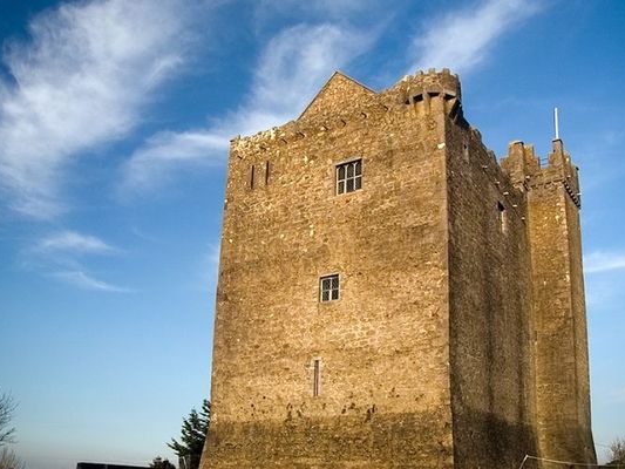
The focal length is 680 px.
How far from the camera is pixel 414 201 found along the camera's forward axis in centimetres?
1973

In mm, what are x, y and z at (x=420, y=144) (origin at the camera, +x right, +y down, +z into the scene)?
(3169, -2639, 20207)

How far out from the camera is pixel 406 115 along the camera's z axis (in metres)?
20.9

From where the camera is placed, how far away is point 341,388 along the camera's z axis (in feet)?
63.1

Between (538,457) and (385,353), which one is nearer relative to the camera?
(385,353)

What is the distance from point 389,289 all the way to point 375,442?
13.6 feet

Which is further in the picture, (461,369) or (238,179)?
(238,179)

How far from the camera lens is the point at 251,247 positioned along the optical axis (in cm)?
2284

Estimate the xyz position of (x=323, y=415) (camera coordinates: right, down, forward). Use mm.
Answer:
(295, 5100, 19266)

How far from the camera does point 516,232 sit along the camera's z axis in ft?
81.7

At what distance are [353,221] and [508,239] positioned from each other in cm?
646

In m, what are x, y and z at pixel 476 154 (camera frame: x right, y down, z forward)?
(5.32, -2.60, 22.33)

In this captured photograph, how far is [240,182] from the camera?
2419 centimetres

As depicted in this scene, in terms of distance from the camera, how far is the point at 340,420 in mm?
18889

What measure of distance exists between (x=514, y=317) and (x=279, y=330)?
8.05m

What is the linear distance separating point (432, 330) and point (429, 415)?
86.4 inches

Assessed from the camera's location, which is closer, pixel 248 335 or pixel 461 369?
pixel 461 369

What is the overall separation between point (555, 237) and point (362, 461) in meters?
12.3

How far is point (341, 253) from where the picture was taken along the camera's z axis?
2058cm

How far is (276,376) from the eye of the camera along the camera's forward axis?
2065 cm

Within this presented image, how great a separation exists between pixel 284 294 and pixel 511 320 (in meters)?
7.71
